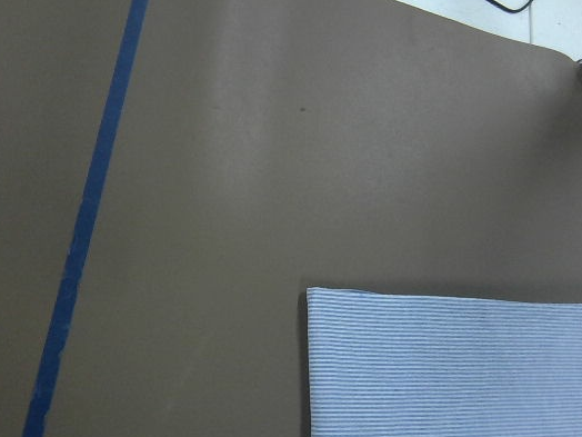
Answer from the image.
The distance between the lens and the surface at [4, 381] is 10in.
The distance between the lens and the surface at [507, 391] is 14in.
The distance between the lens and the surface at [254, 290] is 12in.
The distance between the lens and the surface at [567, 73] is 18in.
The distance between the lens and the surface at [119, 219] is 12in.
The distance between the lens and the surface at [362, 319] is 13in.
